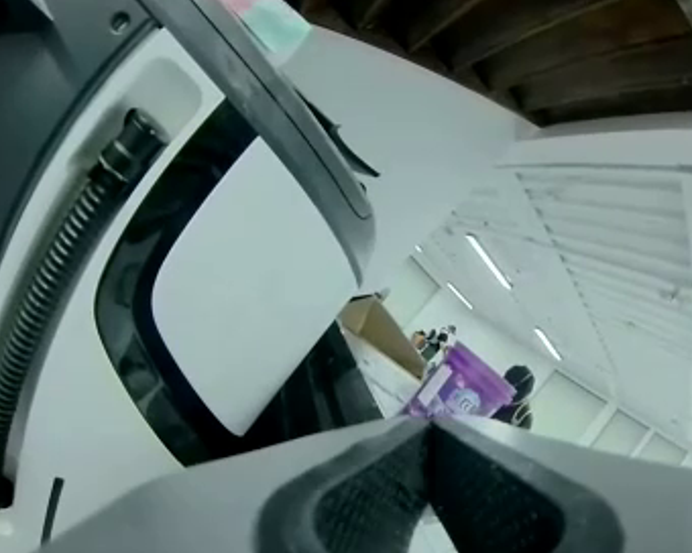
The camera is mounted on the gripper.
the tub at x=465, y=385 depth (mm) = 511
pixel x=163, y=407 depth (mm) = 305
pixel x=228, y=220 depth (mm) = 261
